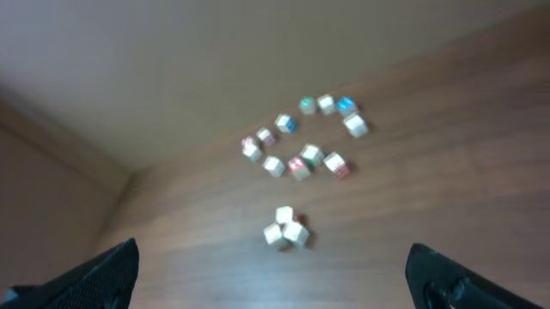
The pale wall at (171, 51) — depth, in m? 0.708 m.
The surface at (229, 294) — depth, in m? 0.513 m.
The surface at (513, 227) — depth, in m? 0.344 m.
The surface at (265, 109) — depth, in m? 0.811 m.
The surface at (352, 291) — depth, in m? 0.400 m.
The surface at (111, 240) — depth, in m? 0.881 m.
